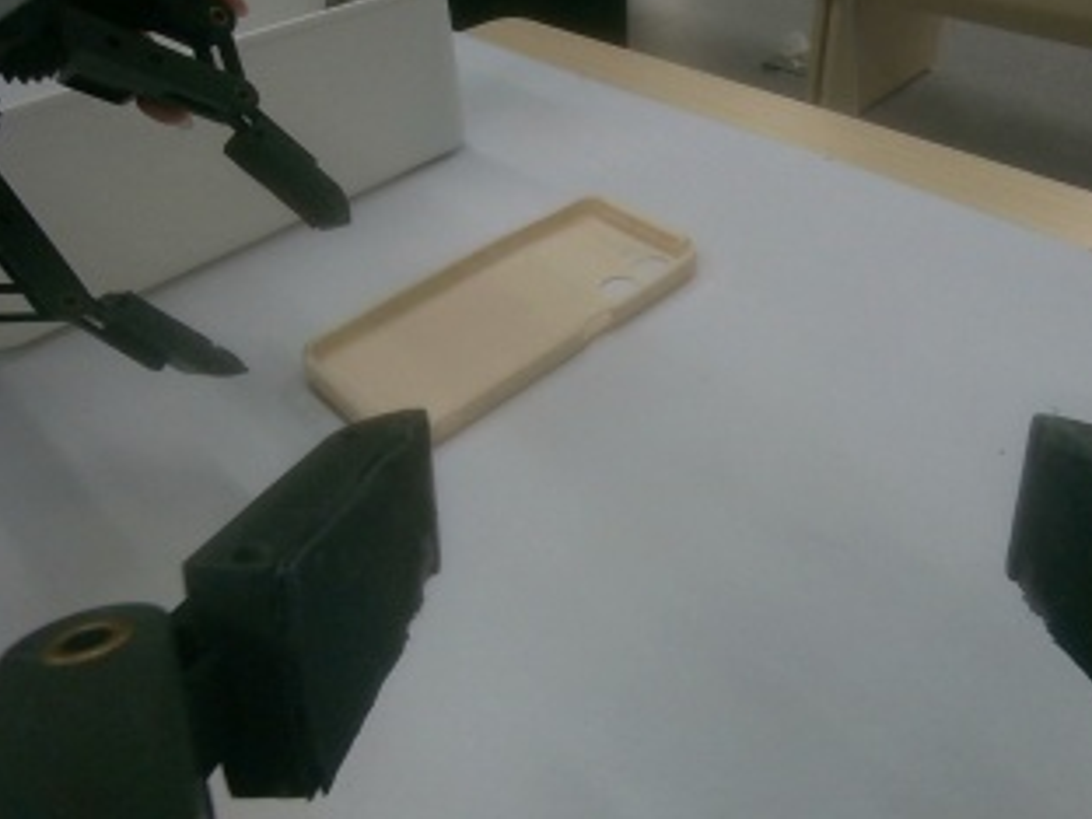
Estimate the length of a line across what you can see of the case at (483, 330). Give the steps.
Real size: about 17.3 cm
Edge pixels: (336, 415), (664, 227)
Apparent size = sqrt((664 - 336)^2 + (415 - 227)^2) = 378 px
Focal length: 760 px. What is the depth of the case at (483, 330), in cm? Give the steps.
Distance from the camera = focal length * real size / apparent size = 760 * 17.3 / 378 = 34.8 cm
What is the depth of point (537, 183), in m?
0.42
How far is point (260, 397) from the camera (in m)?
0.30
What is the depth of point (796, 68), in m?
2.22
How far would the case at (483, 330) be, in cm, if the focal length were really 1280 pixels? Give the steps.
Distance from the camera = focal length * real size / apparent size = 1280 * 17.3 / 378 = 58.6 cm
